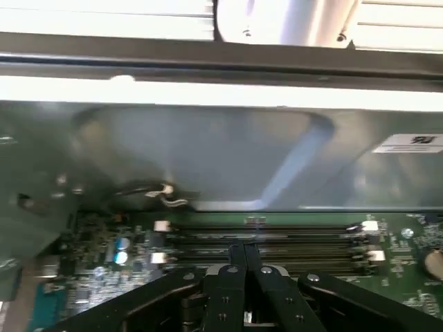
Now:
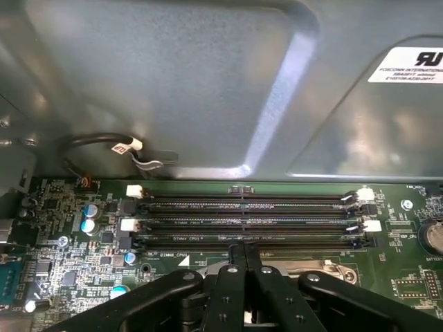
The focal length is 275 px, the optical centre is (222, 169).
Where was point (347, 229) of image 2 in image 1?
[352, 257]
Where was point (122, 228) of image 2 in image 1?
[153, 261]
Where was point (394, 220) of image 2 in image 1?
[395, 247]
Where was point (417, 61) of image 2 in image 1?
[412, 141]
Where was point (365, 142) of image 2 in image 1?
[371, 185]
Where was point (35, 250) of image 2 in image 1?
[74, 279]
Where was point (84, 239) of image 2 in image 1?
[118, 269]
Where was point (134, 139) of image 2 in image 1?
[166, 186]
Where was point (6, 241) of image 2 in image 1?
[55, 275]
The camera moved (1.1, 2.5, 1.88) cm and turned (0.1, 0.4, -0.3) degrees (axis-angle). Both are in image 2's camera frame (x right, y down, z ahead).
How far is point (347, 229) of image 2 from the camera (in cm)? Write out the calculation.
Same point in image 1: (352, 257)
Lens distortion: small
Corrected for the turn = (352, 257) rotated by (-0.1, -0.4, 0.3) degrees = (349, 258)
Shift in y = 258 - 229 = 29 px
Pixels from centre = 258 - 169 = 89 px
Depth = (focal length * move down - pixels from centre * move ahead) / shift = (275 * 2.5 - 89 * 1.88) / 29 = (687.5 - 167.32) / 29 = 520.18 / 29 = 17.9 cm
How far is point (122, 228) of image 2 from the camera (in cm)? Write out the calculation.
Same point in image 1: (153, 261)
Lens distortion: small
Corrected for the turn = (153, 261) rotated by (-0.1, -0.4, 0.3) degrees = (150, 261)
Shift in y = 261 - 228 = 33 px
Pixels from centre = 261 - 169 = 92 px
Depth = (focal length * move down - pixels from centre * move ahead) / shift = (275 * 2.5 - 92 * 1.88) / 33 = (687.5 - 172.96) / 33 = 514.54 / 33 = 15.6 cm
